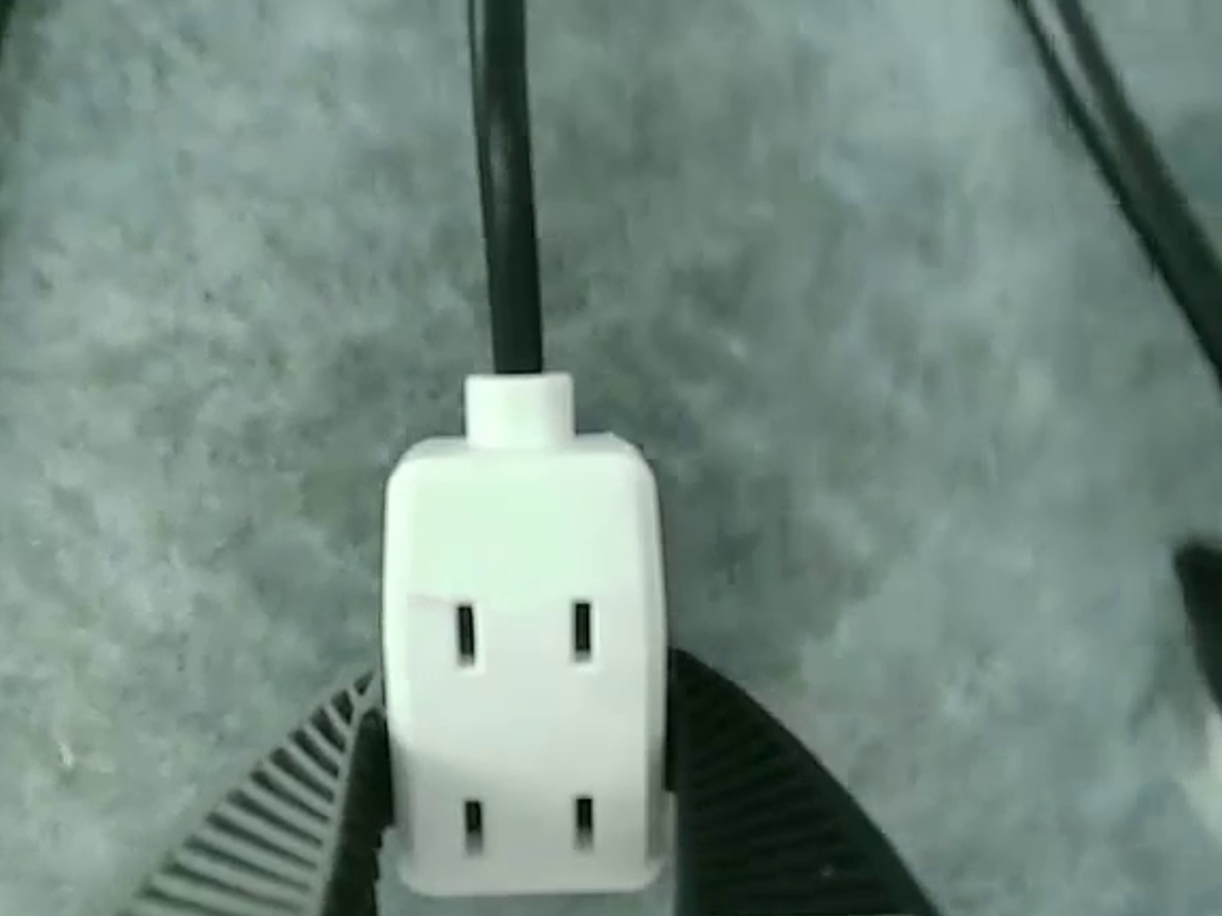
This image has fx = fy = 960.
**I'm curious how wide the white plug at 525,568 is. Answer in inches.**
About 1.1 in, judging by the image.

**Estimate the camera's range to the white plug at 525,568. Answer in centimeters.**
The depth is 9.0 cm.

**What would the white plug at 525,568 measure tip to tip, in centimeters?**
5.0 cm, roughly.

